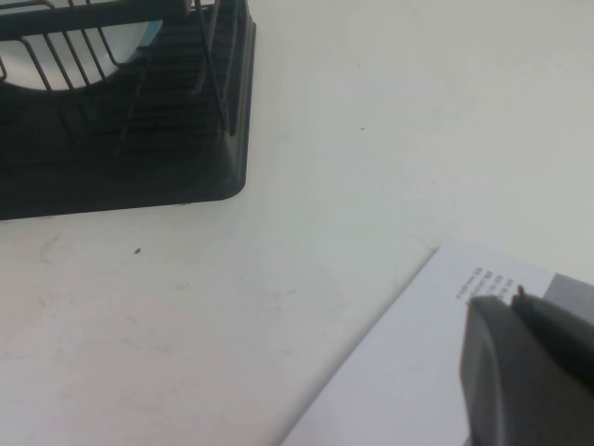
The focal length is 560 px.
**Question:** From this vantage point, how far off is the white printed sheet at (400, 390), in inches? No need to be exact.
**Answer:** About 10 in

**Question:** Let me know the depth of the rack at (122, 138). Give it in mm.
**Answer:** About 375 mm

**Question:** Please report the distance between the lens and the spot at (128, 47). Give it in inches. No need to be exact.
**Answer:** About 16 in

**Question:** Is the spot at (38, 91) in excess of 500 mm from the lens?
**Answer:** No

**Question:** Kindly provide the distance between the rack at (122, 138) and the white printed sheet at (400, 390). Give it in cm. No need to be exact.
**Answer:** About 24 cm

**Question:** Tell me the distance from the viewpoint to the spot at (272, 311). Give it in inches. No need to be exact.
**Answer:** About 11 in

